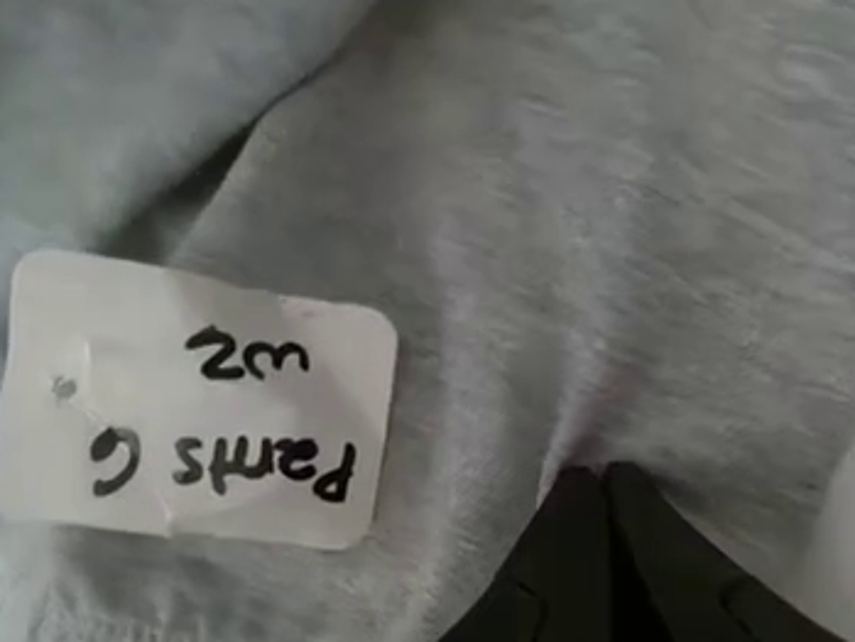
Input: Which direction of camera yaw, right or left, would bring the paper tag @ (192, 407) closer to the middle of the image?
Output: Left.
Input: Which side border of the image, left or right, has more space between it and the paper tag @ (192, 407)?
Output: Right.
